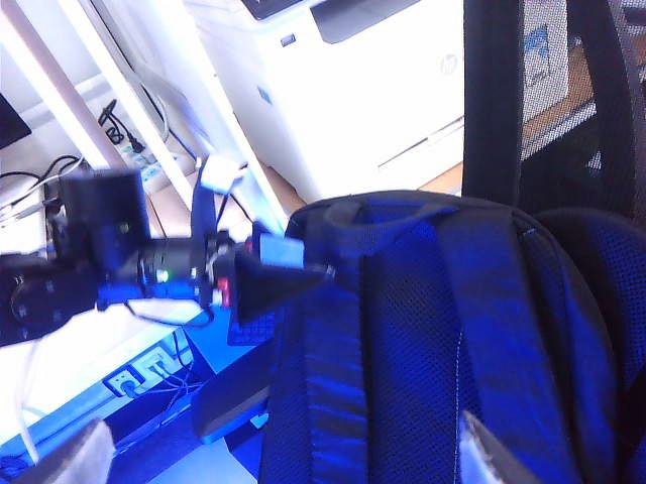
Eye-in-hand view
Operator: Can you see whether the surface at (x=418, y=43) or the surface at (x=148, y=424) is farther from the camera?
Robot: surface at (x=148, y=424)
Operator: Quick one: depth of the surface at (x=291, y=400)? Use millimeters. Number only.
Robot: 473
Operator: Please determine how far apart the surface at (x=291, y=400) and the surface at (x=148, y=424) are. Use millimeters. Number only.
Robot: 1127
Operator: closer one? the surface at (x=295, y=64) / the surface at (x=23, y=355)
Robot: surface at (x=295, y=64)
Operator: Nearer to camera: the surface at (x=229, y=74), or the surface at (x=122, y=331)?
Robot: surface at (x=122, y=331)
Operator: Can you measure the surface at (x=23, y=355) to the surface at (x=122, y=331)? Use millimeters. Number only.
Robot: 137
